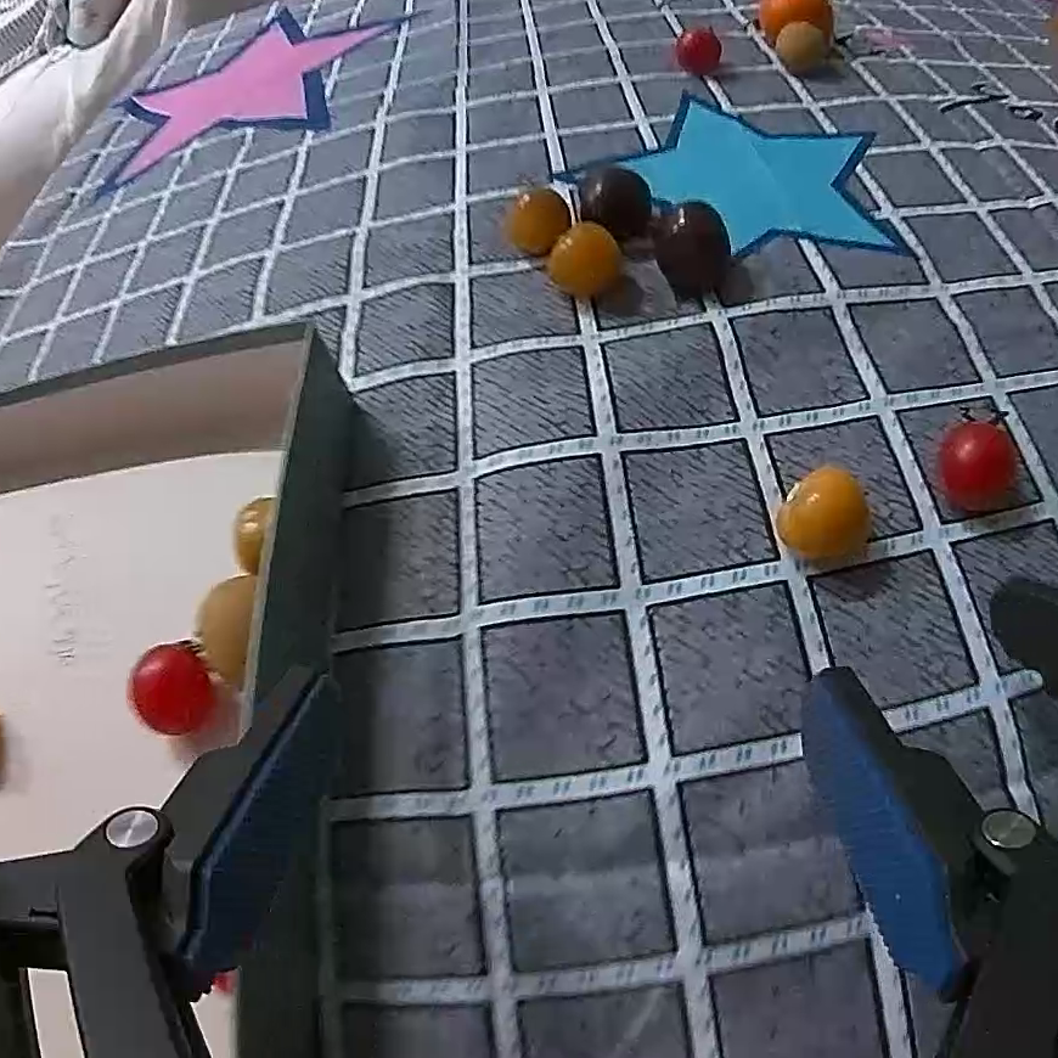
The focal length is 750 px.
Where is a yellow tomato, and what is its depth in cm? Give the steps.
Position in the image: (822, 512)
Edges: (793, 555), (862, 486)
Size in pixels = √((862 − 793)² + (555 − 486)²) = 98 px
Actual size ≈ 2.3 cm
Depth = focal length × actual size ÷ size in pixels = 750 × 2.3 ÷ 98 = 17.6 cm
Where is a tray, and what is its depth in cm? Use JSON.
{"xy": [309, 500], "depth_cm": 17.7}
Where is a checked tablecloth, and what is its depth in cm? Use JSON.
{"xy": [564, 622], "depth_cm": 17.3}
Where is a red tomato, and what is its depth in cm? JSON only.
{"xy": [978, 460], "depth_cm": 16.5}
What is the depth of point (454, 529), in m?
0.192
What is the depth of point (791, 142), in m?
0.276
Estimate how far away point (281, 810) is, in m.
0.087
